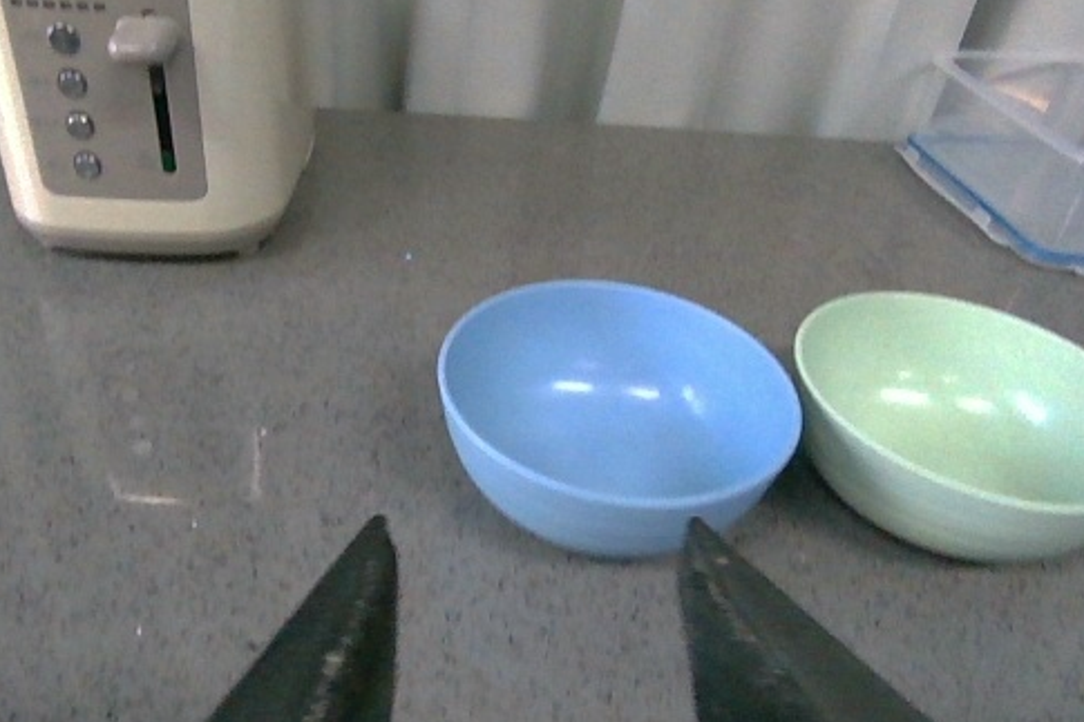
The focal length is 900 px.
Is the blue bowl seen at (615, 414)'s width bigger than 8cm? True or false?
Answer:
True
how far away is the blue bowl seen at (615, 414) from the camera in this shot
(Unit: centimeters) Leave out the unit.
Answer:
38.3
Please report the distance between the lens and the green bowl seen at (968, 428). (Unit: centimeters) Leave out the unit.
Answer:
38.6
